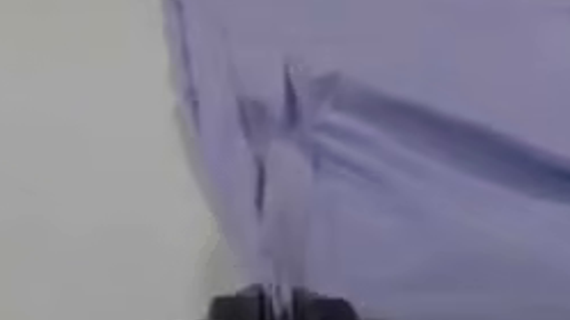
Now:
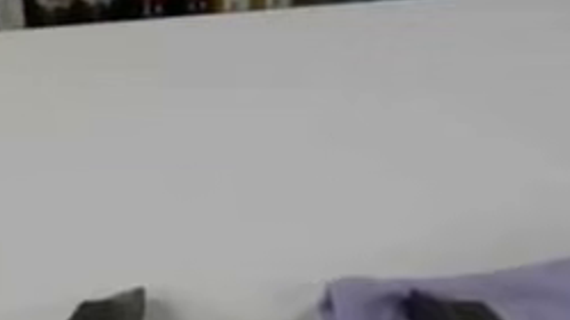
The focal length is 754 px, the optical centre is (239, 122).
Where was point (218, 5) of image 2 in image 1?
out of view
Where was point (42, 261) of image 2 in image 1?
out of view
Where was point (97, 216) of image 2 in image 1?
out of view
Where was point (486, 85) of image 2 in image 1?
out of view
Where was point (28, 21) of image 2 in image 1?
out of view
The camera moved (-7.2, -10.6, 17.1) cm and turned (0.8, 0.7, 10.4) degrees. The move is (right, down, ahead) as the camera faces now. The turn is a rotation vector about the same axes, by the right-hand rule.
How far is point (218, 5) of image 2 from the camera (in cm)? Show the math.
In image 1: out of view, so can't triangulate
Estimated depth ≈ 123.1 cm
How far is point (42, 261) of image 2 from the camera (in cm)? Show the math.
In image 1: out of view, so can't triangulate
Estimated depth ≈ 24.4 cm
